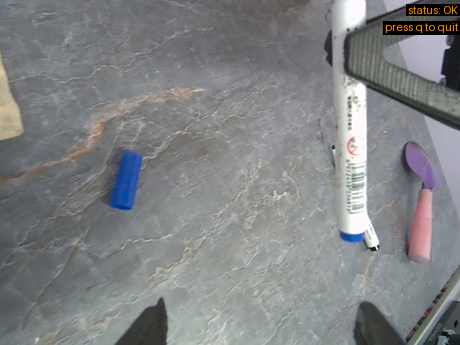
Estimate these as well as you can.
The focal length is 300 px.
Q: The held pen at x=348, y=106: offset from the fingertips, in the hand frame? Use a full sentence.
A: My fingers reach the held pen at x=348, y=106 once I move 4.3 cm right, 4.5 cm up and 6.5 cm forward.
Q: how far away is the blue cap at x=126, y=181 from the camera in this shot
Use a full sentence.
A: The camera's distance to the blue cap at x=126, y=181 comes out to 19.5 cm.
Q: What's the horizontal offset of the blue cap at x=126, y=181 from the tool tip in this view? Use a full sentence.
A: Measured left/right from the fingertips, the blue cap at x=126, y=181 sits 8.1 cm left.
